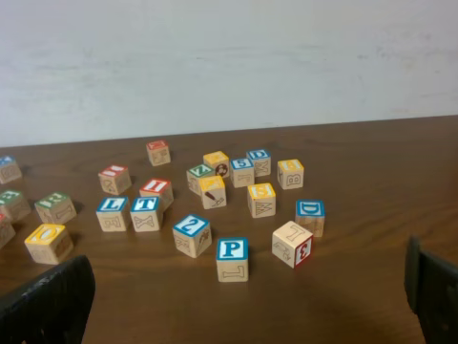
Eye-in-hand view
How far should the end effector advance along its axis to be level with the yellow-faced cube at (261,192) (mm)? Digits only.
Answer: 264
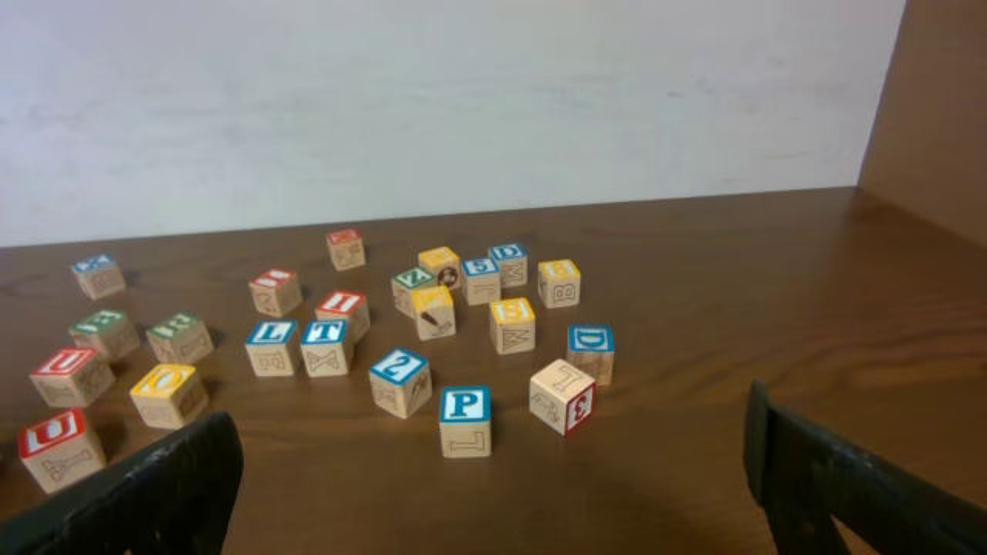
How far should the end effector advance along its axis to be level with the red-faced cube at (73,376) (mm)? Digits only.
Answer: 204
